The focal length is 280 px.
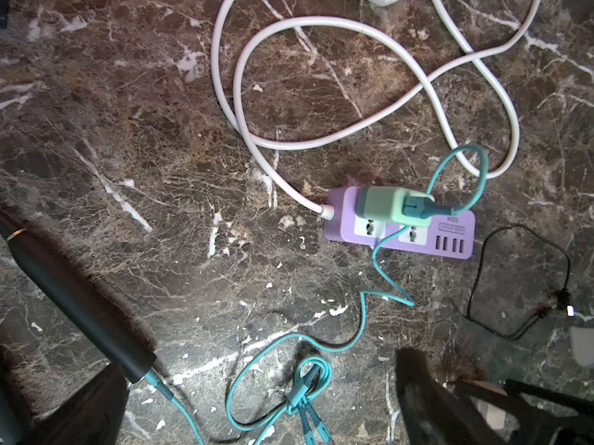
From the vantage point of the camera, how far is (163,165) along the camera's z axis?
0.740 feet

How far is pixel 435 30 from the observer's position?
0.342 metres

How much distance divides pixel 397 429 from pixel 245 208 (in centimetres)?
28.2

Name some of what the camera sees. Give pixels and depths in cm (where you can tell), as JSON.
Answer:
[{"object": "green adapter", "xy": [384, 205], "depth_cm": 22.9}, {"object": "thin black cable", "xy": [513, 280]}, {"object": "teal cable", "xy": [299, 391]}]

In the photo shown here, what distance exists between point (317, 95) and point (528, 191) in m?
0.312

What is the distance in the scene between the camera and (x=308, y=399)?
270mm

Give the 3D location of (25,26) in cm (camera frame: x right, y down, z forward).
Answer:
(-20.9, -14.2, 18.5)

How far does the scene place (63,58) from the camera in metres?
0.195

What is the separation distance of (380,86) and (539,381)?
0.412 m

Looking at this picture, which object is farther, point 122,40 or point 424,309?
point 424,309

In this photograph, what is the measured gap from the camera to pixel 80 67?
0.200m

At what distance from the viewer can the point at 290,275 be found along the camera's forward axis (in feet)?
0.894

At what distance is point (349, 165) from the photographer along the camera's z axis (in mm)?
298

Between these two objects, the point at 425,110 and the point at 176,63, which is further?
the point at 425,110

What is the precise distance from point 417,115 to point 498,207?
15.6 cm

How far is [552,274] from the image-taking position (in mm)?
421

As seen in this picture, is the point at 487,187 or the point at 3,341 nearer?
the point at 3,341

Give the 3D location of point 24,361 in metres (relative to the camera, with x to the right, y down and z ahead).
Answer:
(-0.209, 0.100, 0.186)
